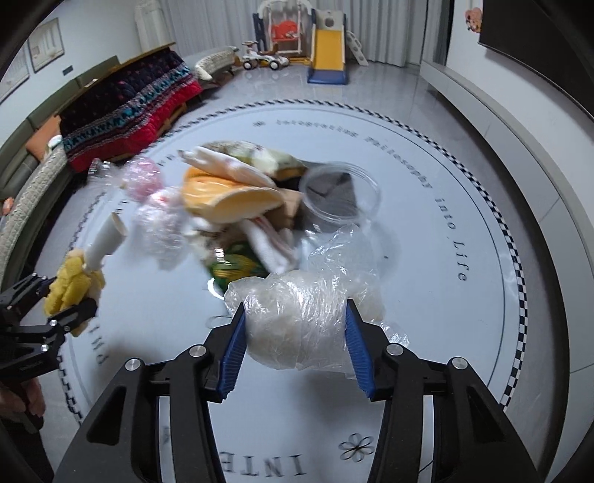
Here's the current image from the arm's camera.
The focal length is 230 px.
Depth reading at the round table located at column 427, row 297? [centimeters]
20.9
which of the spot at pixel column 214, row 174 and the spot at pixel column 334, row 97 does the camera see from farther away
spot at pixel column 334, row 97
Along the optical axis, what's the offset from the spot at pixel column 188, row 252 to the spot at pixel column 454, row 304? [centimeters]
-5.3
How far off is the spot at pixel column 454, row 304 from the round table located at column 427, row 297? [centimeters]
3.7
